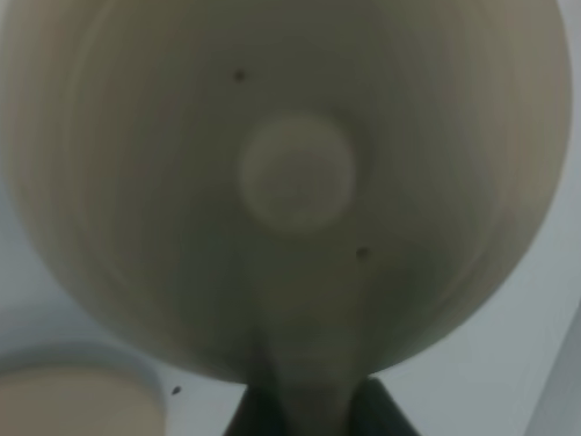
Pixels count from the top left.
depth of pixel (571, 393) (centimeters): 49.5
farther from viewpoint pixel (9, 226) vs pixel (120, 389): pixel (120, 389)
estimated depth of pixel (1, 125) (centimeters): 18.8
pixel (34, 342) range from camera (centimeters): 23.3
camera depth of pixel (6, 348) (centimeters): 22.8
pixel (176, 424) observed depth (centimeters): 29.4
